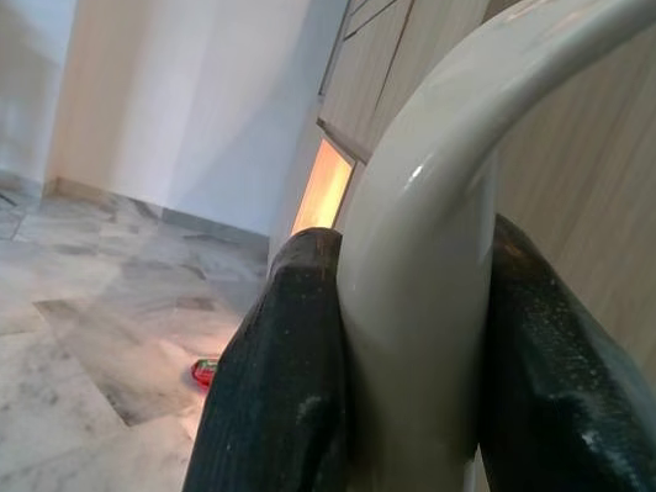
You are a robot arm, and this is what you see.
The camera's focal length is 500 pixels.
I wonder if the spot at column 423, row 311 is further away from the camera than the spot at column 610, row 95.
no
Give the depth of the spot at column 606, row 141 relative to the camera.
Its depth is about 0.623 m.
The spot at column 472, row 271 and the spot at column 16, row 481: how much farther off is the second one?
My estimate is 0.857 m.
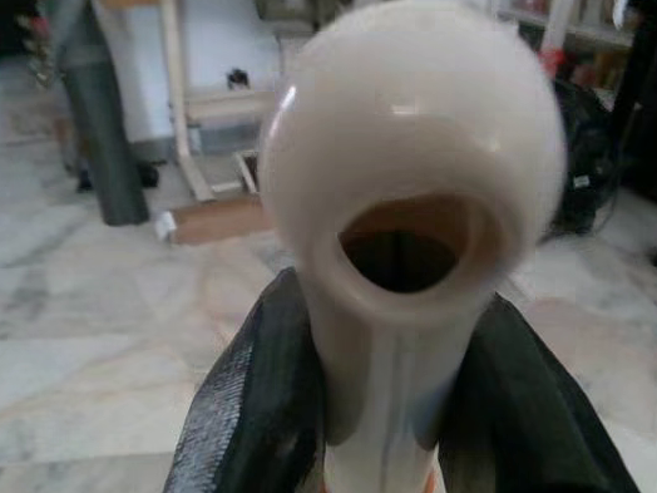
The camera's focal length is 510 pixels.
I wonder if the spot at column 408, row 383 is further away from the camera than the spot at column 79, row 434.
no
Give the depth of the spot at column 495, row 83 relative to the camera.
Its depth is about 0.067 m.
The spot at column 59, row 424 and the spot at column 6, row 333: how much farther off is the second one?
My estimate is 0.172 m.
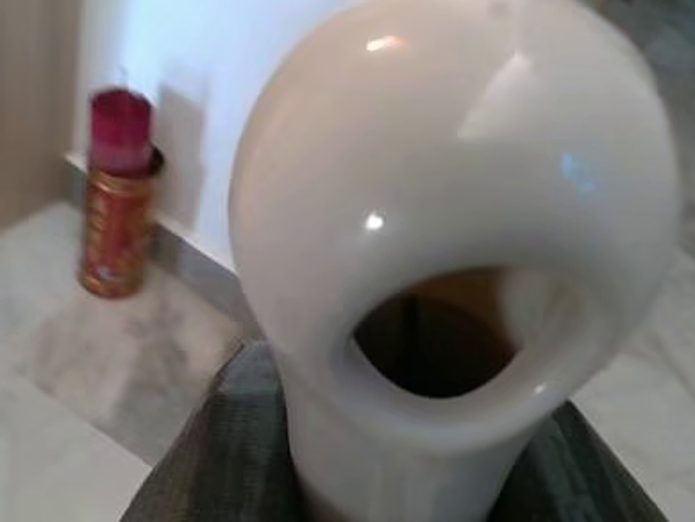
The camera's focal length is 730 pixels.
I wonder if the spot at column 184, row 319 is further away from the camera than the spot at column 100, row 458.
yes
Give the depth of the spot at column 106, row 315 relative to the camera.
Its depth is about 1.077 m.
The spot at column 295, row 428 and the spot at column 172, row 385: how much farther off is the second one?
My estimate is 0.969 m.
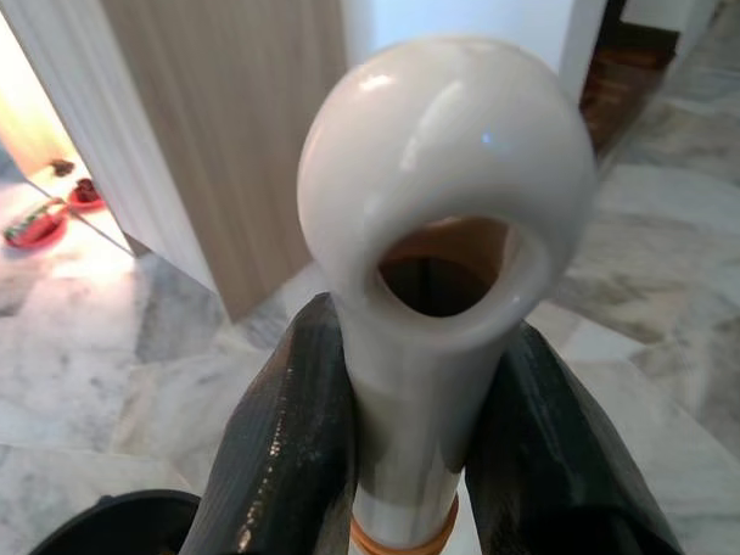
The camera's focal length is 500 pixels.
Give the depth of the spot at column 21, row 391 relative to the camera.
Its depth is about 1.011 m.
The spot at column 292, row 45 and the spot at column 116, row 331: how much farther off is the second one?
My estimate is 0.187 m.
